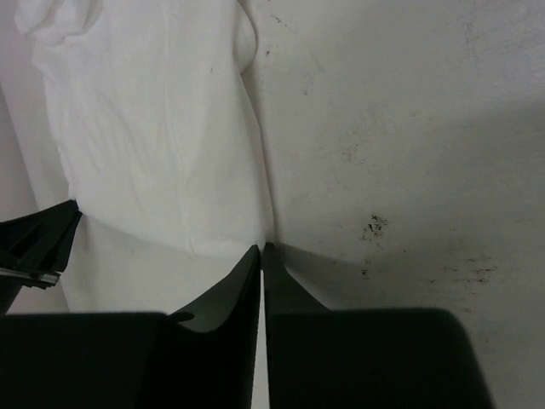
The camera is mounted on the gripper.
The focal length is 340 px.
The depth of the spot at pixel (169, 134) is 188 mm.
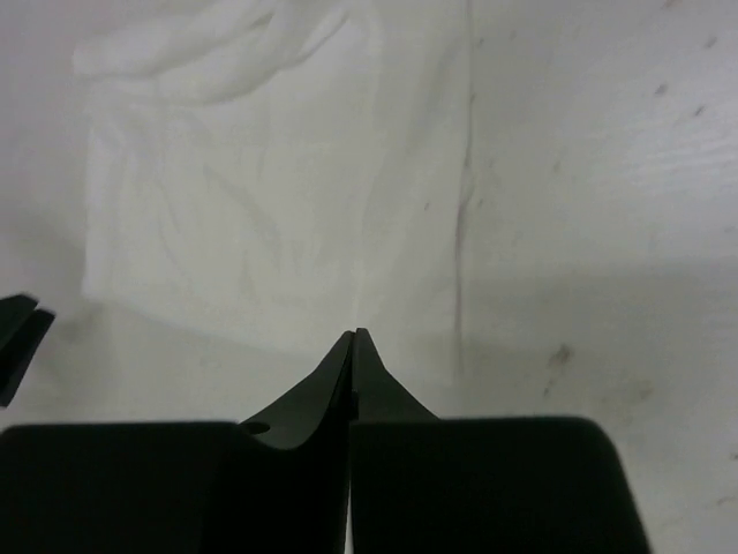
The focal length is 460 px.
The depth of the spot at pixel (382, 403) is 87 mm.
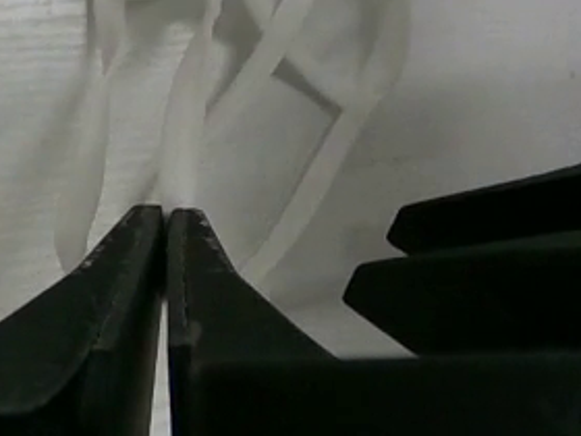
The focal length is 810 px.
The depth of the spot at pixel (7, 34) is 201 mm.
